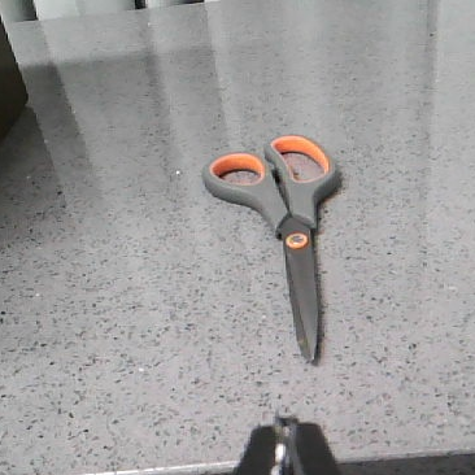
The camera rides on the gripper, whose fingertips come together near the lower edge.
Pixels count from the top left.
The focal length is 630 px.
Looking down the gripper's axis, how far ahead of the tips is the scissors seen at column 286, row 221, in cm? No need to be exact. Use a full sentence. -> Only counting the approach direction, the scissors seen at column 286, row 221 are forward of the fingertip plane by 24 centimetres.
